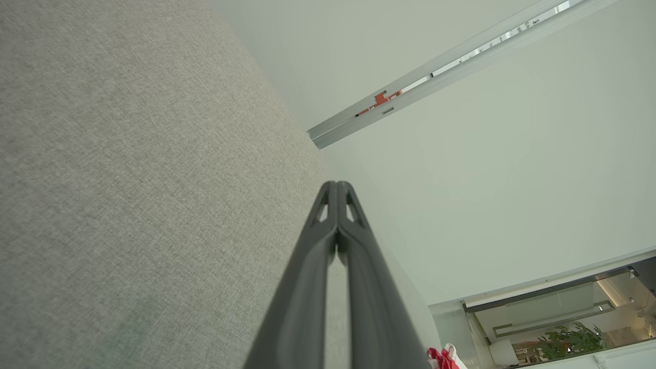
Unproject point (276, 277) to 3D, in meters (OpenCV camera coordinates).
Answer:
(-0.048, 0.086, 0.238)

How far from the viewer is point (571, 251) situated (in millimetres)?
943

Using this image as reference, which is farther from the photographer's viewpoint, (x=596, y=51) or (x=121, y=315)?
(x=596, y=51)

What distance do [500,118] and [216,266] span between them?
31.62 inches

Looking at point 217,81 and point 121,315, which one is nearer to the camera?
point 121,315

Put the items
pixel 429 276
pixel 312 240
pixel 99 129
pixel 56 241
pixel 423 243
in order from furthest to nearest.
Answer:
pixel 429 276, pixel 423 243, pixel 99 129, pixel 56 241, pixel 312 240

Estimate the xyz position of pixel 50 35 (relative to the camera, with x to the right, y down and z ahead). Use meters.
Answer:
(-0.182, -0.097, 0.150)

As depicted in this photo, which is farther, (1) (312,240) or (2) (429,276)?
(2) (429,276)

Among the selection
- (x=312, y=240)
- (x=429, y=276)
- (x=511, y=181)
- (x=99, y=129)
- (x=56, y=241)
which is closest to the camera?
(x=312, y=240)

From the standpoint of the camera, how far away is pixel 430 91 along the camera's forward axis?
680 mm

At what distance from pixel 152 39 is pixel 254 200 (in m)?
0.175

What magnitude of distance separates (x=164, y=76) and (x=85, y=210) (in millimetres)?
136

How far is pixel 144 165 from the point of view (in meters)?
0.174

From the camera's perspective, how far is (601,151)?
28.07 inches

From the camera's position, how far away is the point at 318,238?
0.074 metres

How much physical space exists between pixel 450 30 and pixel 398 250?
77.6cm

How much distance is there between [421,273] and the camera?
3.607 ft

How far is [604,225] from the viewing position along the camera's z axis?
858 mm

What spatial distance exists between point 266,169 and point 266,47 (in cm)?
51.6

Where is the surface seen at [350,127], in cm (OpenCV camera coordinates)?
(6.7, -17.4, 76.5)

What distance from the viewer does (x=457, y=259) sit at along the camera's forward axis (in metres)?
1.028

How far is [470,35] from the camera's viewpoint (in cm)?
59.7

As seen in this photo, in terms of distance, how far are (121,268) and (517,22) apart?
82.8cm
